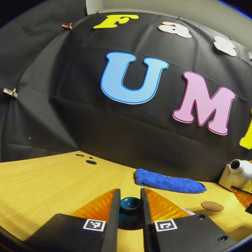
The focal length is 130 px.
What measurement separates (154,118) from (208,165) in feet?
1.39

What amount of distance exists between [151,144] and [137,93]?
28.8 centimetres

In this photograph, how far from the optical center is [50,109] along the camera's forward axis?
0.60m

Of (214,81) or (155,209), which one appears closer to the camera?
(155,209)

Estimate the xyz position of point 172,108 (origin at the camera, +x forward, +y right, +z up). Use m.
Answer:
(0.566, 0.224, 0.101)

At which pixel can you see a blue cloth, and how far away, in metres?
(169, 182), 0.408 metres

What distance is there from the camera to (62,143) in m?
0.64

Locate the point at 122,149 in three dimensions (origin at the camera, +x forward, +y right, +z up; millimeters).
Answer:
(612, -20, -137)

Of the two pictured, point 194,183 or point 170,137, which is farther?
point 170,137

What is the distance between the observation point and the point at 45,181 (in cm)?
22.7

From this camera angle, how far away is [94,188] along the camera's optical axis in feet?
0.94

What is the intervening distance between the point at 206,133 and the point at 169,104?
0.26 m

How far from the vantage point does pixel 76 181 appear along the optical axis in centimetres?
29.7

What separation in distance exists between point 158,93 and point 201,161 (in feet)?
1.52

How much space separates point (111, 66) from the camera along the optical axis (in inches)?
23.43

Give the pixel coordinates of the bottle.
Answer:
(241, 173)

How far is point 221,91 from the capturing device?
0.53 meters

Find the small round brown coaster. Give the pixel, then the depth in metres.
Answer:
[213,206], 0.241 metres

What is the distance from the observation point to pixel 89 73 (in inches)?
23.82

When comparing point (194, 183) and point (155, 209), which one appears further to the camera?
point (194, 183)

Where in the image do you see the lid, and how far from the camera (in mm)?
(130, 205), 101 mm
